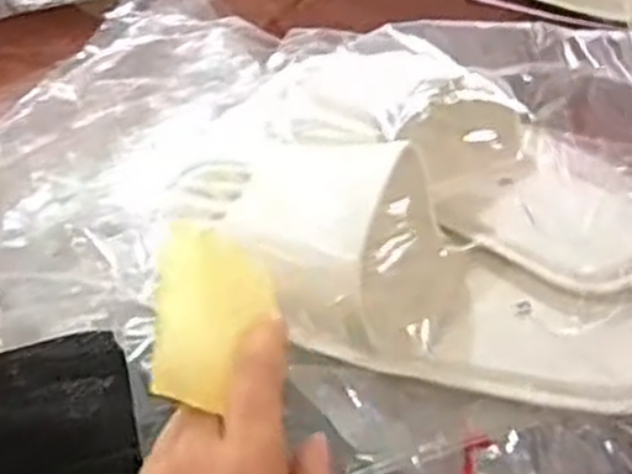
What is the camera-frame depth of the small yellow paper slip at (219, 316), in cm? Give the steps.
Opposite edges: (214, 229), (214, 415)
Actual size across the view ≈ 7.3 cm
Size in the image = 415 − 229 = 186 px
Focal length ≈ 960 px
Distance = focal length × actual size / size in the image = 960 × 7.3 / 186 = 37.7 cm
